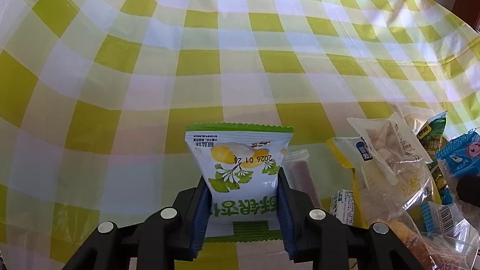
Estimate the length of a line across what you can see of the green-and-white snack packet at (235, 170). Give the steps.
Real size ≈ 5.1 cm
Edge pixels: (232, 219), (239, 123)
Apparent size = √((239 − 232)² + (219 − 123)²) = 96 px
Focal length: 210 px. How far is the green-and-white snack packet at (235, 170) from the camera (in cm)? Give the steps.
Distance = focal length × real size ÷ apparent size = 210 × 5.1 ÷ 96 = 11.2 cm
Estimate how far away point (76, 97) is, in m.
0.18
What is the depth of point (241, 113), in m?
0.22
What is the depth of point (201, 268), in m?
0.12
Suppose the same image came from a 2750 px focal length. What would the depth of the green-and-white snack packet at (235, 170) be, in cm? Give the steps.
Distance = focal length × real size ÷ apparent size = 2750 × 5.1 ÷ 96 = 146.1 cm
